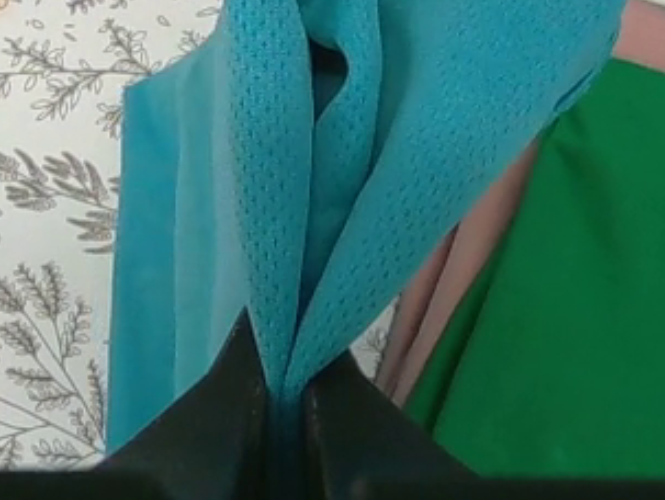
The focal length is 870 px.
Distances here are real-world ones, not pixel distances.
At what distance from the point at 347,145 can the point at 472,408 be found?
0.184 m

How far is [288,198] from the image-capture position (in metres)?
0.106

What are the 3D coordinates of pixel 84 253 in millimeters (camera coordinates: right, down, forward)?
(-94, 1, 324)

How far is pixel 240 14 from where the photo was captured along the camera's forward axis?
0.351 ft

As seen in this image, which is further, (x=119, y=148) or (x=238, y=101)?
(x=119, y=148)

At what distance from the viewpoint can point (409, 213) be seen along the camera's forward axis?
10.6 cm

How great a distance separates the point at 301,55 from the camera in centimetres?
10.7

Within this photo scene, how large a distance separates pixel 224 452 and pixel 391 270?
3.3cm

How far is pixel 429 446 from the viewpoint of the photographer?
0.289 ft

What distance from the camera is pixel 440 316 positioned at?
30.1 cm

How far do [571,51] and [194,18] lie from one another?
0.806ft

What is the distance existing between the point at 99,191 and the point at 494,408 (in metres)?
0.165

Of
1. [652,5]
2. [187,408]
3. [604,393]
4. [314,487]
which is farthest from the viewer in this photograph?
[652,5]

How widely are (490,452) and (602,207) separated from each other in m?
0.087

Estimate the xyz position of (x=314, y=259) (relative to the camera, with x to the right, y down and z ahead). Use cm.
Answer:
(-0.2, 0.1, 11.0)

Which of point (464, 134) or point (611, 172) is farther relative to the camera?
point (611, 172)

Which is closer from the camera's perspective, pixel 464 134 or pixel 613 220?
pixel 464 134

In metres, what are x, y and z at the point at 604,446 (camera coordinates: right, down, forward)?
(0.086, 0.062, 0.280)

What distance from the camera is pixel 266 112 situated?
10.6 cm

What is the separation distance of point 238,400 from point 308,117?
3.5 cm

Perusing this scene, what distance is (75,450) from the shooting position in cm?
31.6

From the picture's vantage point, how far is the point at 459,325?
0.286 m

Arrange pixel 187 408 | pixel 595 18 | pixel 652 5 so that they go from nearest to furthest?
1. pixel 187 408
2. pixel 595 18
3. pixel 652 5
